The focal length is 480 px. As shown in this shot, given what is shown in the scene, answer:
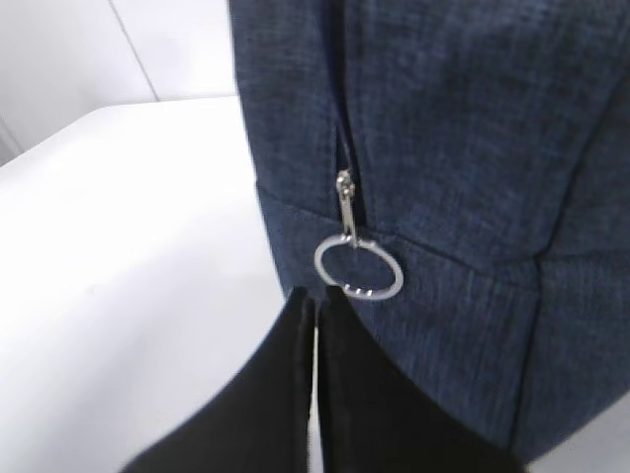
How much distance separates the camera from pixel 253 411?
0.072 meters

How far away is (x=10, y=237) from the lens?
0.435 m

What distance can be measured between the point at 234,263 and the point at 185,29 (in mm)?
359

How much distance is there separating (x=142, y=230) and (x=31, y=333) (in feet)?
0.341

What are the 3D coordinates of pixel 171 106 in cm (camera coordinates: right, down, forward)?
(-18.0, -16.3, 60.6)

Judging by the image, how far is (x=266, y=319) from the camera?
0.877 feet

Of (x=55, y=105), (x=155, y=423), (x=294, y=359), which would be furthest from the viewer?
(x=55, y=105)

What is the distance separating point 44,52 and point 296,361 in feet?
2.527

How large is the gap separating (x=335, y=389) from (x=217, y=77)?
1.828 ft

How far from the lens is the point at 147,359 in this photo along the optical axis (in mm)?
269

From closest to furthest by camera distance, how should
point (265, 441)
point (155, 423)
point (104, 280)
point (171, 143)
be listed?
1. point (265, 441)
2. point (155, 423)
3. point (104, 280)
4. point (171, 143)

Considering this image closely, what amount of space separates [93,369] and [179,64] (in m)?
0.426

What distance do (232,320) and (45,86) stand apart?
0.656m

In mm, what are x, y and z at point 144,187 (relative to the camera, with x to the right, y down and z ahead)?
(-154, -44, 440)

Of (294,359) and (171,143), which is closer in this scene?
(294,359)

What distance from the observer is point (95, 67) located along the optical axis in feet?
2.180

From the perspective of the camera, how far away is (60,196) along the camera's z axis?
0.478 m

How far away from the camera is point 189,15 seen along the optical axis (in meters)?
0.532

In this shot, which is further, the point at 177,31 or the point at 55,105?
the point at 55,105

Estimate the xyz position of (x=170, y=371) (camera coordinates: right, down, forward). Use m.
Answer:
(-0.075, 0.070, 0.257)

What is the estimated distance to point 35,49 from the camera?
695 mm

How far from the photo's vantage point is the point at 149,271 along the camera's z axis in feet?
1.097

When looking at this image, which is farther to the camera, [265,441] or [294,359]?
[294,359]
